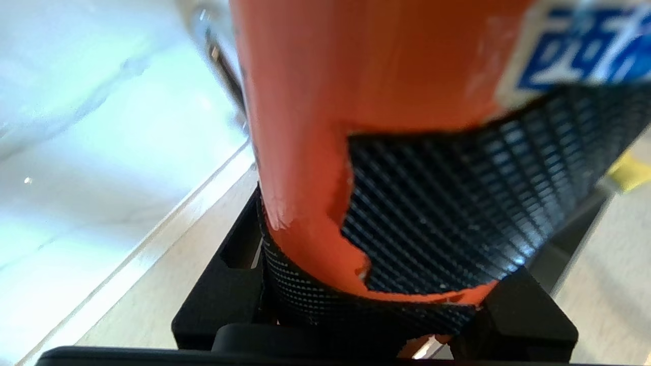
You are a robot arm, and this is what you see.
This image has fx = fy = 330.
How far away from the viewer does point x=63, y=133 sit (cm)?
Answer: 38.3 centimetres
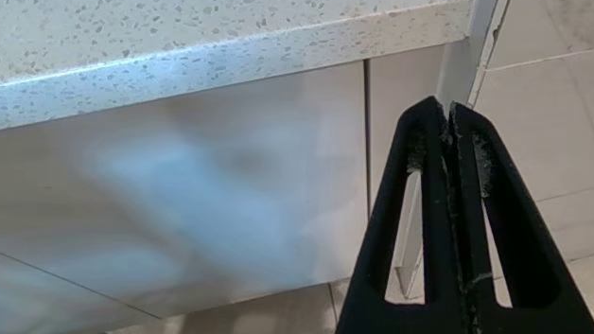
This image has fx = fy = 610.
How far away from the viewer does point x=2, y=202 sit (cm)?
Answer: 45.9 centimetres
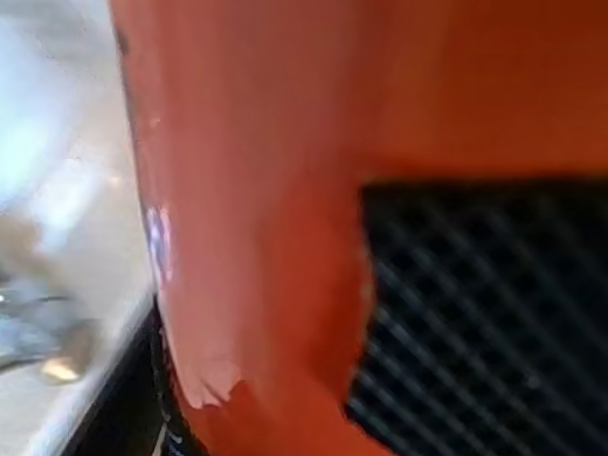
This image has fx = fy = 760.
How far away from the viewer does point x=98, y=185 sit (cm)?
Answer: 59.5 centimetres
